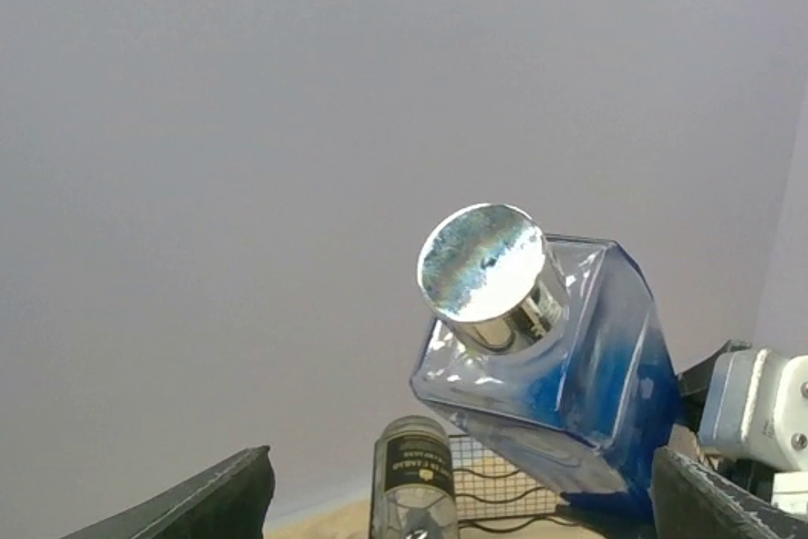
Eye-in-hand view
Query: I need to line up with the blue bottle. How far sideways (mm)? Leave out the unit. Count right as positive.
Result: +21
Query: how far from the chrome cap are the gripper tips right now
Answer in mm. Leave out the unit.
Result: 42
